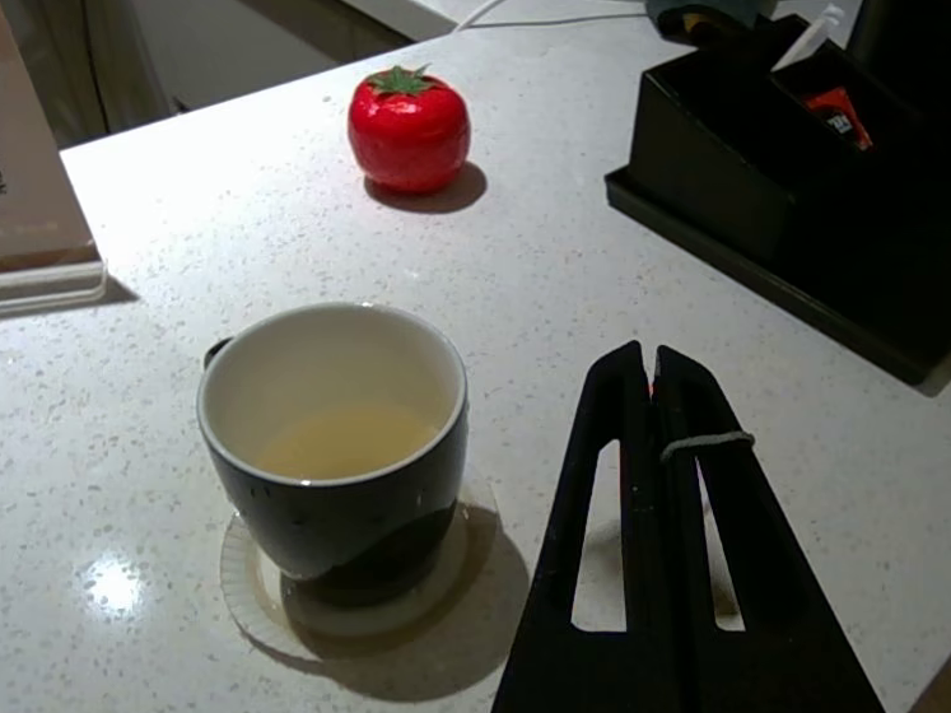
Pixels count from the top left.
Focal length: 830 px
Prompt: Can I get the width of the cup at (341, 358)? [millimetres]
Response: 83 mm

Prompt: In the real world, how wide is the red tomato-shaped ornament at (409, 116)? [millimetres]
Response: 73 mm

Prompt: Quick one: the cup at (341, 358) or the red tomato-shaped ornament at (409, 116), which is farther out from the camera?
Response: The red tomato-shaped ornament

